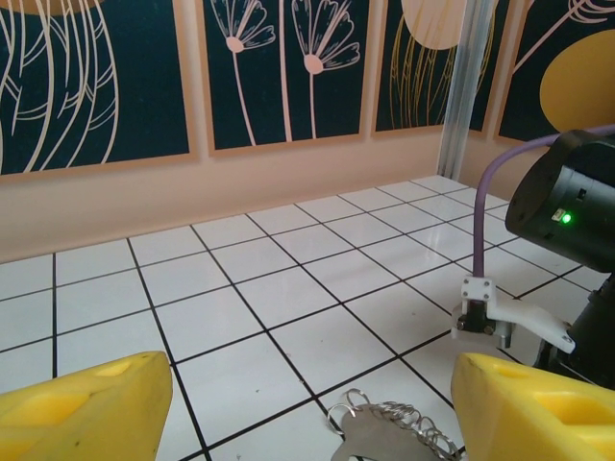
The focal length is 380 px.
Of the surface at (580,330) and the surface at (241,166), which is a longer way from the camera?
The surface at (241,166)
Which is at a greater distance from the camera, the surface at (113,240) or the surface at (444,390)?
The surface at (113,240)
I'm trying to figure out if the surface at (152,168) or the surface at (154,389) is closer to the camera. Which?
The surface at (154,389)
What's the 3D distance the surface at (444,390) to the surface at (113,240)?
51.6cm
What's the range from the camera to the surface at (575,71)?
68.1cm
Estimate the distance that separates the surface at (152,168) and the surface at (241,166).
15.3cm
